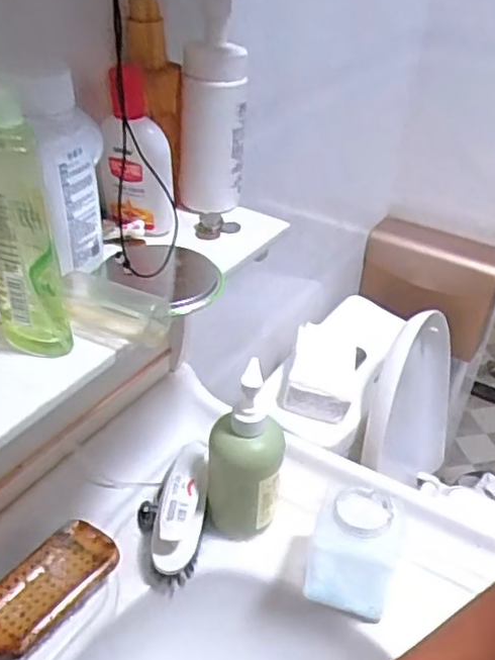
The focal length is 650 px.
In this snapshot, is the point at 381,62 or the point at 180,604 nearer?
the point at 180,604

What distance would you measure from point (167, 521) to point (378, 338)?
22.82 inches

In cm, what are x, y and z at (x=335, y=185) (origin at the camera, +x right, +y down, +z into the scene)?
(16.2, -26.4, 120.4)

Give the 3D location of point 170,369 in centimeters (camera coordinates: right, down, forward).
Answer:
(-8.5, 4.3, 70.6)

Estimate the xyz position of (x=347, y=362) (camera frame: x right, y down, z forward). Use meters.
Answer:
(0.158, 0.052, 1.021)

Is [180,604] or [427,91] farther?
[427,91]

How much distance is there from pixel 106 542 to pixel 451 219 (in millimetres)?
1196

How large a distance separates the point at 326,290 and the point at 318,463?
0.53m

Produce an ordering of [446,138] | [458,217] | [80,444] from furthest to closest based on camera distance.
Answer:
[458,217] → [446,138] → [80,444]

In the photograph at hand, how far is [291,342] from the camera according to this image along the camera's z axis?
40.04 inches

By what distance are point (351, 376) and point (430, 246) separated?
12.87 inches

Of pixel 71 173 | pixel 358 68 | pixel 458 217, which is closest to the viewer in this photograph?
pixel 71 173

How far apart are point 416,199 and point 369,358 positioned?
0.52 m

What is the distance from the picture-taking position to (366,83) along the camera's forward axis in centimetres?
101.3

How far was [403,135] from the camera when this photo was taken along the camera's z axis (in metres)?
1.23

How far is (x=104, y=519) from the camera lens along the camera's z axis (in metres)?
0.63

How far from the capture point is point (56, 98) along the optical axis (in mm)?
383

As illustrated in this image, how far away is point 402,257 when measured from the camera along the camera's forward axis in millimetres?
1194

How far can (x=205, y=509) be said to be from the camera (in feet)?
2.08

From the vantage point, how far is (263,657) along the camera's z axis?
1.960 ft

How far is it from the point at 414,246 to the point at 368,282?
0.345 feet

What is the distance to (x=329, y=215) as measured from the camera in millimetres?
1276

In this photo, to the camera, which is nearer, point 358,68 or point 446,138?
point 358,68
